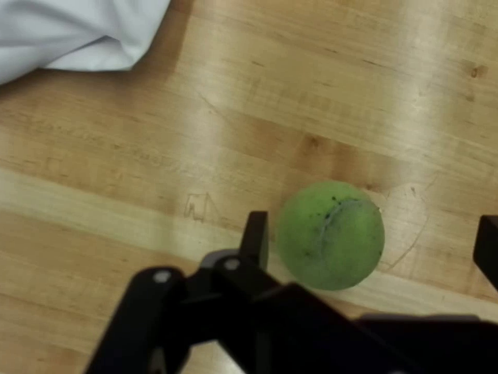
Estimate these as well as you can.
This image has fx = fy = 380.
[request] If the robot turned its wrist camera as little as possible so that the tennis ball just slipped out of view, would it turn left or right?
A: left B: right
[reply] A
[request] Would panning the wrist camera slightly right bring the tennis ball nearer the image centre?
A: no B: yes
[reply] B
